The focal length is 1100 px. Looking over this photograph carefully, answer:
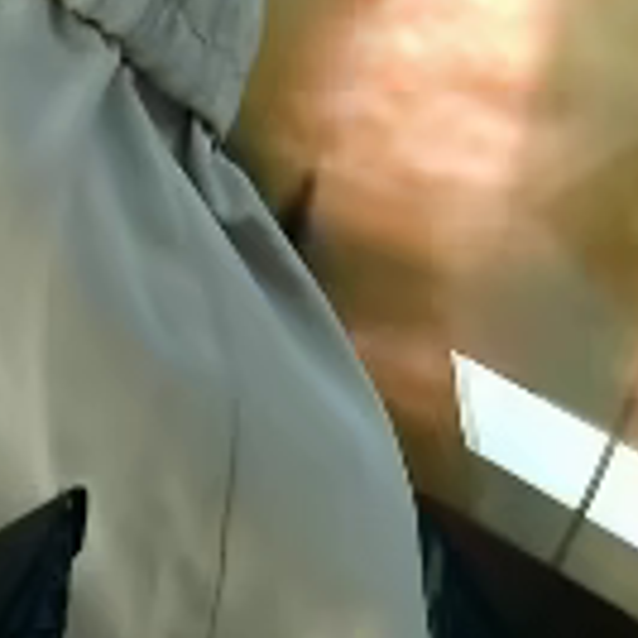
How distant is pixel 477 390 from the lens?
0.243 meters

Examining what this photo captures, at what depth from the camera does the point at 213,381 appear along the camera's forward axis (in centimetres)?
23.2

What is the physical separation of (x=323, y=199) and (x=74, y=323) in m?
0.061

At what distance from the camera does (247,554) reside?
245 millimetres

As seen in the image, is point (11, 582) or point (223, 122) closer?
point (11, 582)

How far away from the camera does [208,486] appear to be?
0.782ft

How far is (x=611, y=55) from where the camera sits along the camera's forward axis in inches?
8.40

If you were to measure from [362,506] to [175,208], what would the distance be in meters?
0.078

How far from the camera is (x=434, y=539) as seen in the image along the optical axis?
15.5 cm

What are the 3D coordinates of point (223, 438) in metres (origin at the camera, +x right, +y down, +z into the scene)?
(-0.021, 0.026, 0.235)

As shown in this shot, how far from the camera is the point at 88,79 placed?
0.710ft

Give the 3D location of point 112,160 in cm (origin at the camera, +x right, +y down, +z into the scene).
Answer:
(-4.2, -3.2, 22.1)

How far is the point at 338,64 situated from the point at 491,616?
0.137 m

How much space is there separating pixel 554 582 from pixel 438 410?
11.3 cm

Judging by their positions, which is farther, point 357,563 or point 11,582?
point 357,563

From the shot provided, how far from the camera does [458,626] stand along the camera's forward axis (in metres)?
0.146

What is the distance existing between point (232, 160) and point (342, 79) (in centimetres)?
3.2

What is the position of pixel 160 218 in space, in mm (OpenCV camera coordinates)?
(-33, -21, 227)

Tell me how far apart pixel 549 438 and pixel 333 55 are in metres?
0.093

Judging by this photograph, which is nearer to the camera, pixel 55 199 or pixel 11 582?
pixel 11 582

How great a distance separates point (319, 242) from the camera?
0.816 feet
